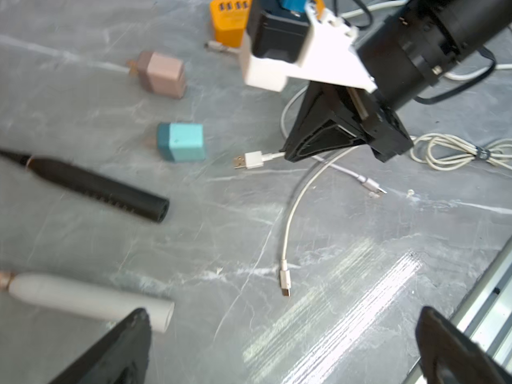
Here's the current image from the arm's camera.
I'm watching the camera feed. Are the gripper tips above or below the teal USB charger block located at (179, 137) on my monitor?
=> below
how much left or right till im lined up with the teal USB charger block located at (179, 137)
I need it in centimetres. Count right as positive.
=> -10.8
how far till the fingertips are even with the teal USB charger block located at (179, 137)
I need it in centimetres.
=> 19.6
